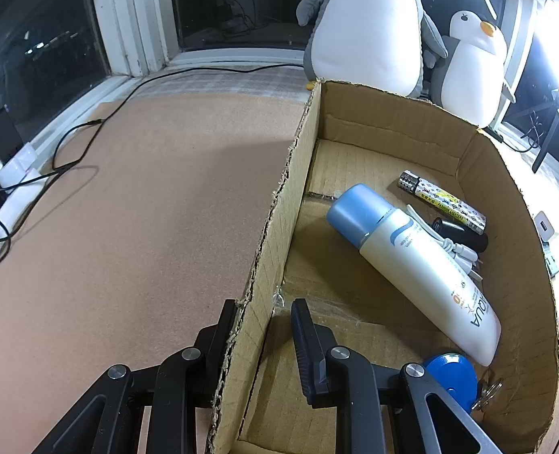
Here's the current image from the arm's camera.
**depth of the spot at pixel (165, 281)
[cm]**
Close to 14.1 cm.

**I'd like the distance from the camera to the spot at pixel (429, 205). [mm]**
I'd say 177 mm.

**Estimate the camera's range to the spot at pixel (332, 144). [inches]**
8.6 in, roughly.

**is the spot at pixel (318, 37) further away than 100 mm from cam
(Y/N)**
Y.

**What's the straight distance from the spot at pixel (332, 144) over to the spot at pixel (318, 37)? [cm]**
Approximately 18.9 cm.

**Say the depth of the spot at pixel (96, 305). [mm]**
The spot at pixel (96, 305) sits about 126 mm away.

